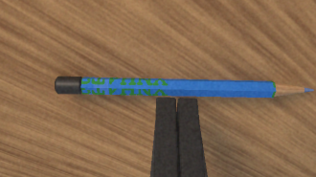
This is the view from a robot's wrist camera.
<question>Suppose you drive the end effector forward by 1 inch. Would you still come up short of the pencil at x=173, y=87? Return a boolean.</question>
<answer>false</answer>
